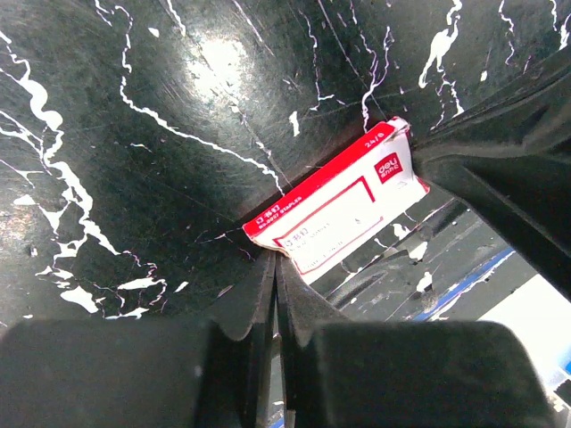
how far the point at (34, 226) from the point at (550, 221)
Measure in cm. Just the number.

14.7

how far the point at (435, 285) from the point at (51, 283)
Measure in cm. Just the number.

20.9

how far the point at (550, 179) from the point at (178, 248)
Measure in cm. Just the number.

11.6

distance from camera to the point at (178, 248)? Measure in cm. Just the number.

13.1

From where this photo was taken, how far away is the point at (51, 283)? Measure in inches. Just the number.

4.7

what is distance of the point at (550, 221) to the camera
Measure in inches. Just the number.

3.5

